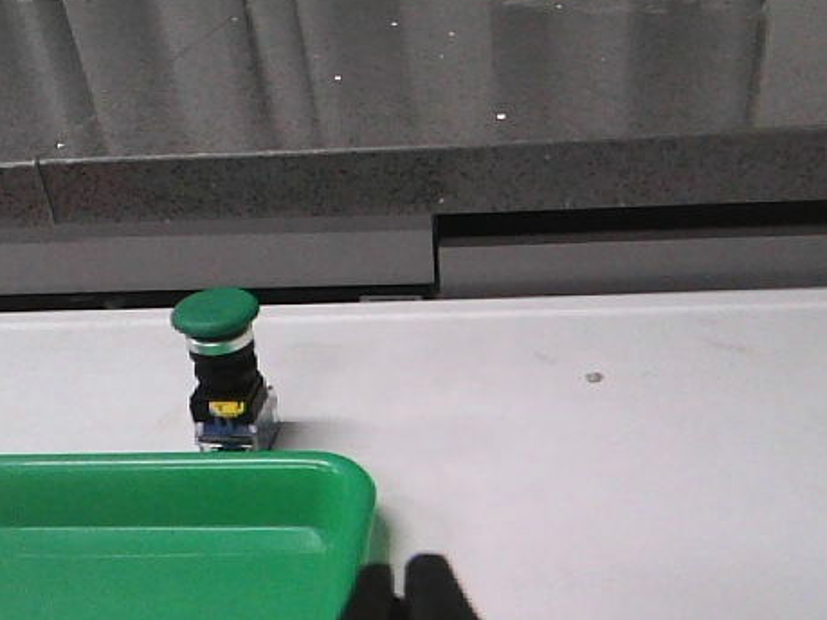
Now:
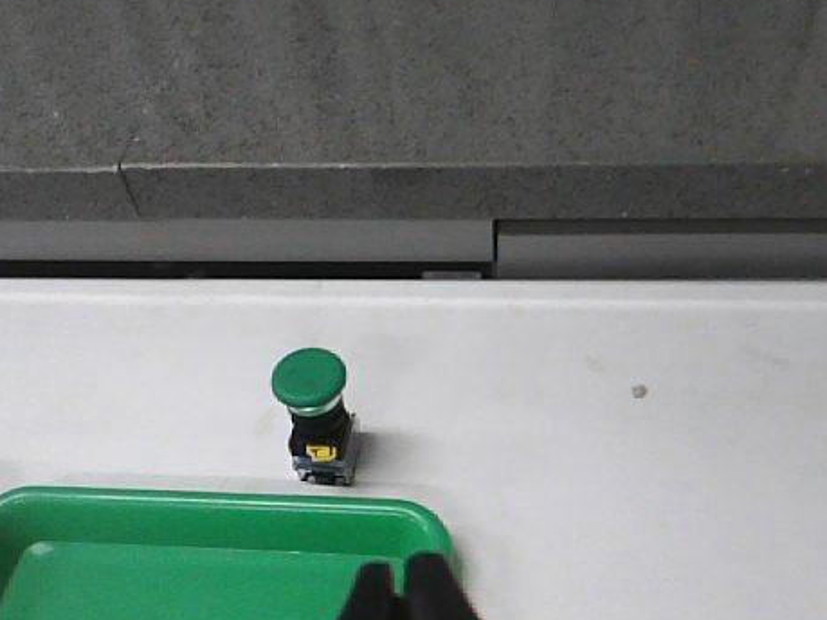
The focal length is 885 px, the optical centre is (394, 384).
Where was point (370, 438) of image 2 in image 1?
[291, 425]
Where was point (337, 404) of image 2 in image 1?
[248, 346]
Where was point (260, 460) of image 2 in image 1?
[160, 444]
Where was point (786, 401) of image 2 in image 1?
[759, 380]
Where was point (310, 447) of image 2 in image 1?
[214, 403]
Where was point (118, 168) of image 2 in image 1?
[36, 163]
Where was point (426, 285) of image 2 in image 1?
[362, 306]
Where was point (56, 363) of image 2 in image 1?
out of view
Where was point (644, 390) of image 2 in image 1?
[599, 376]
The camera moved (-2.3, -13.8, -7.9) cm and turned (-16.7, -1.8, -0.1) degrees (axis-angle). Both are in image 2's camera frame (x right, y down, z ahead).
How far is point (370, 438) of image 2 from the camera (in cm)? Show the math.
Match in image 1: (291, 425)
Lens distortion: small
With the camera's turn undone = (291, 425) rotated by (16.7, 1.8, 0.1) degrees = (317, 163)
Parallax in y = 163 - 438 = -275 px
Pixels from centre = 163 - 384 = -221 px
Depth = (focal length * move down - pixels from centre * move ahead) / parallax = (885 * (-13.8) - (-221) * (-7.9)) / (-275) = (-12213 - 1745.9) / (-275) = -13958.9 / (-275) = 50.8 cm
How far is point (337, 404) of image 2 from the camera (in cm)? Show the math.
Match in image 1: (248, 346)
Lens distortion: small
With the camera's turn undone = (248, 346) rotated by (16.7, 1.8, 0.1) degrees = (269, 77)
Parallax in y = 77 - 404 = -327 px
Pixels from centre = 77 - 384 = -307 px
Depth = (focal length * move down - pixels from centre * move ahead) / parallax = (885 * (-13.8) - (-307) * (-7.9)) / (-327) = (-12213 - 2425.3) / (-327) = -14638.3 / (-327) = 44.8 cm
